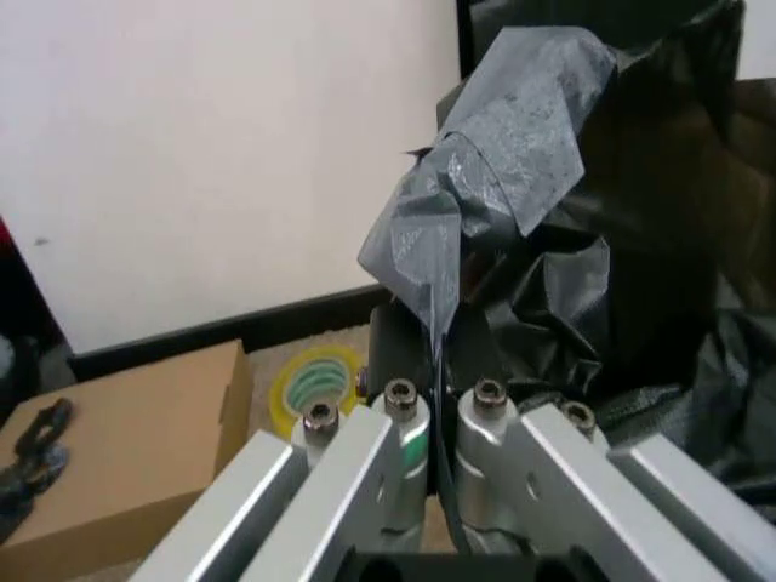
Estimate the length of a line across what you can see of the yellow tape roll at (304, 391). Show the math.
Physical size ≈ 11.7 cm
Edge pixels: (269, 407), (359, 367)
Apparent size = √((359 - 269)² + (407 - 367)²) = 98 px
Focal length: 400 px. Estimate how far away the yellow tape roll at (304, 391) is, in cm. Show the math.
Depth = focal length · physical size / apparent size = 400 · 11.7 / 98 = 47.8 cm
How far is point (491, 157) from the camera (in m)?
0.112
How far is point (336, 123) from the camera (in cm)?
50.5
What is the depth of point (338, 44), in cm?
46.9
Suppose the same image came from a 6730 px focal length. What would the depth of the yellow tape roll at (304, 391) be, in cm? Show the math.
Depth = focal length · physical size / apparent size = 6730 · 11.7 / 98 = 803.5 cm
